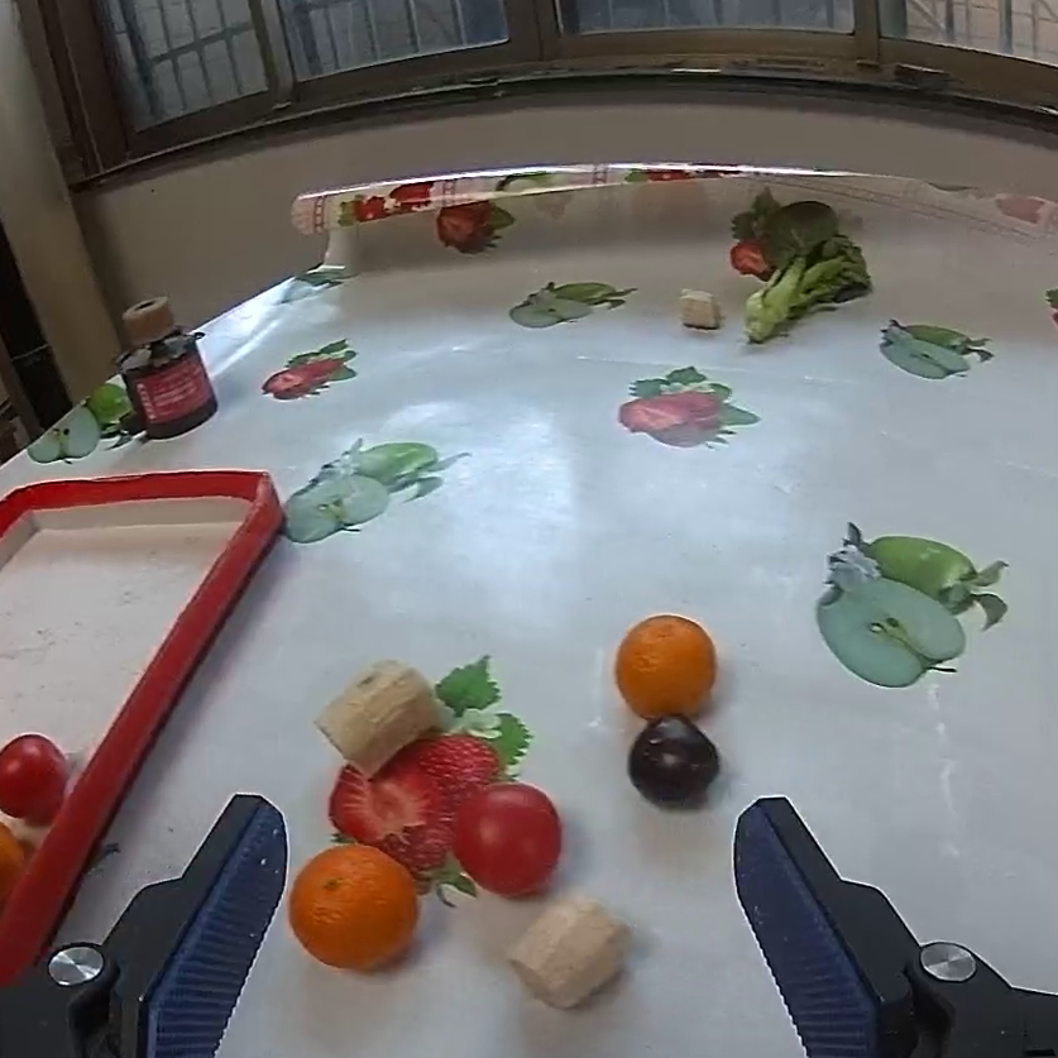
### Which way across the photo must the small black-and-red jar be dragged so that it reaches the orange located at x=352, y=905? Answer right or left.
right

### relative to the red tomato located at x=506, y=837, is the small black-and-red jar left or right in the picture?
left

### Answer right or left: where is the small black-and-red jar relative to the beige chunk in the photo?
left

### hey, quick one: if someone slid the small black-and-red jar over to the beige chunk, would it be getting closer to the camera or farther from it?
closer

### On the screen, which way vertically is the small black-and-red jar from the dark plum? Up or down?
up

